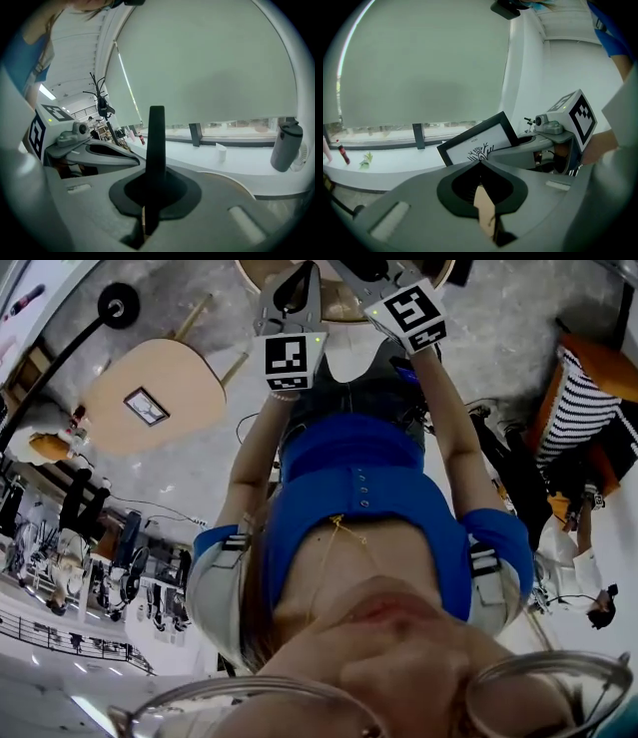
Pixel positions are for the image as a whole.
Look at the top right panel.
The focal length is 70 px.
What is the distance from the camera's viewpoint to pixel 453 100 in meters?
0.622

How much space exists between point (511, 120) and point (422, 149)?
106.0 centimetres

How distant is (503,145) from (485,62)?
2.801ft

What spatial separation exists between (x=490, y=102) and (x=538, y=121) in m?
0.783

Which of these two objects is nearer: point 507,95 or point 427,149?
point 427,149

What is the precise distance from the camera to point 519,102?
87.7 centimetres

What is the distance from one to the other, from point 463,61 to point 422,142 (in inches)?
32.60

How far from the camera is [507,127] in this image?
0.391ft

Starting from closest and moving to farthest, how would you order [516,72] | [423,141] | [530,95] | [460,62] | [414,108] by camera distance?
[414,108] → [460,62] → [423,141] → [516,72] → [530,95]

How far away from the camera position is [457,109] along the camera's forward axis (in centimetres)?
66.4

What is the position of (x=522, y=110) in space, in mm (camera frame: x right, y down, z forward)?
(623, -206, 1012)

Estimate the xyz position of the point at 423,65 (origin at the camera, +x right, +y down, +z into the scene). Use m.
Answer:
(-0.418, -0.431, 0.378)

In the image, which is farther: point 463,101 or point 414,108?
point 463,101

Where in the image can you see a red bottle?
(343,153)

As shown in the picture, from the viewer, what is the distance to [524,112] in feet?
3.541

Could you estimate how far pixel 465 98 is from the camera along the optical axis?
2.207 ft

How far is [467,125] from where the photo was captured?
3.394 ft

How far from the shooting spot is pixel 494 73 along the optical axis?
2.470 ft
